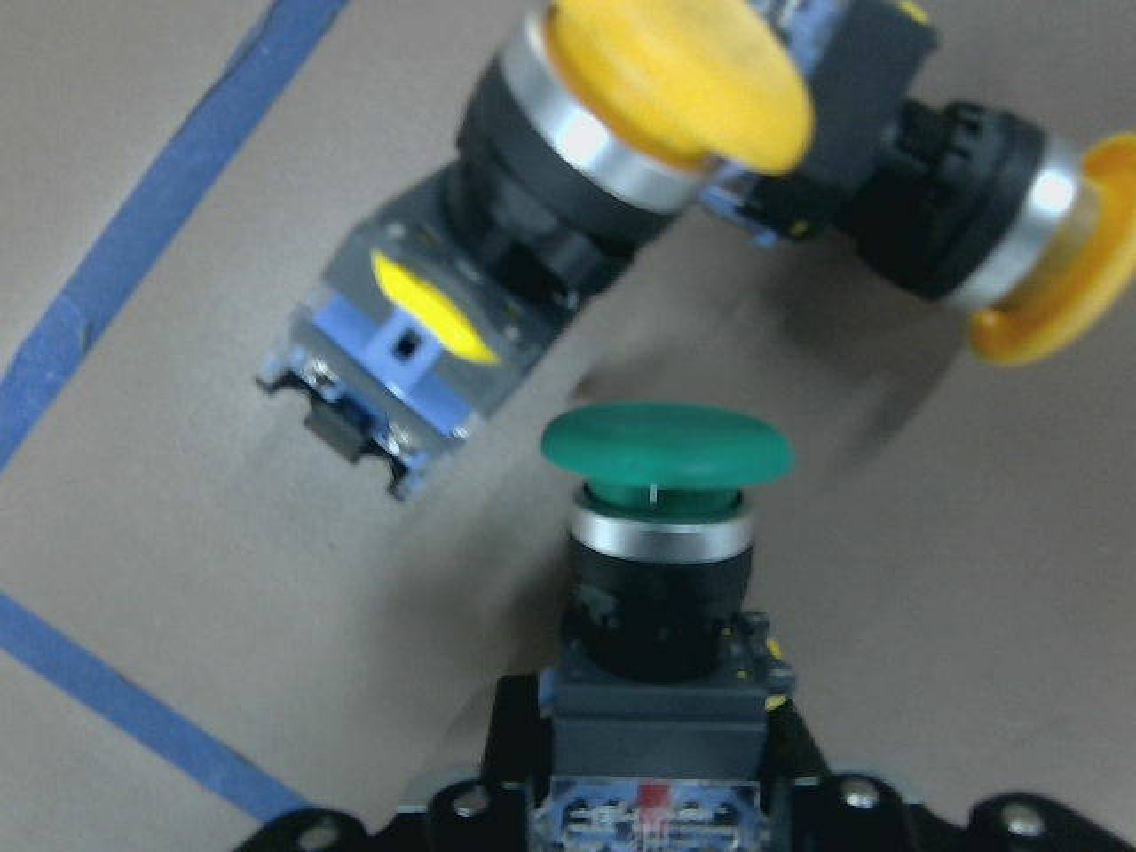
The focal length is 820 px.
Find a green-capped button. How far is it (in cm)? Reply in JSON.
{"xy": [668, 460], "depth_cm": 11.5}
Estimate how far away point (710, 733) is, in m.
0.13
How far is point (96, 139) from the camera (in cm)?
14.1
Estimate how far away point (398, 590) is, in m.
0.16
